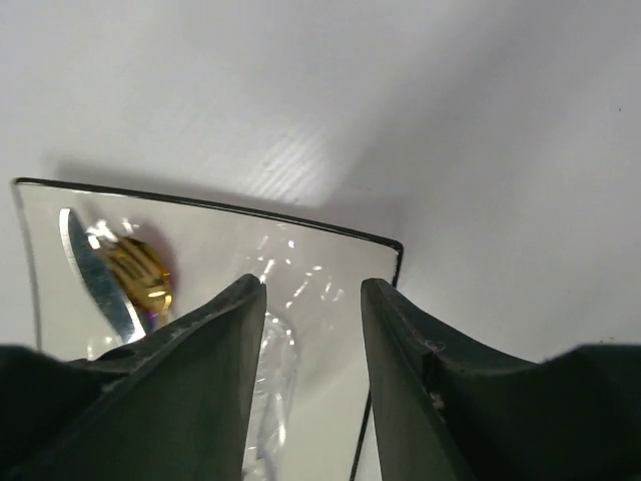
Prompt: How far back from the lens is the gold spoon seen at (x=140, y=269) in mm? Leave out the unit.
Response: 229

Prompt: The point at (x=560, y=318) is how far from the camera in mm? Leave out the unit.
Response: 220

Prompt: Need to know the nearer one: the point at (x=47, y=326) or the point at (x=484, y=293).
Response: point at (x=484, y=293)

Prompt: How far does the point at (x=319, y=305) lie from the point of view of this shot in mm? Leave out the unit.
Response: 235

Prompt: depth of the point at (x=412, y=244)
Answer in mm. Leave out the unit.
Response: 219

Prompt: what depth is the point at (x=120, y=245) at
Answer in mm. Leave out the unit.
Response: 232

Prompt: what depth is the point at (x=243, y=237) at
Answer in mm. Leave out the unit.
Response: 229

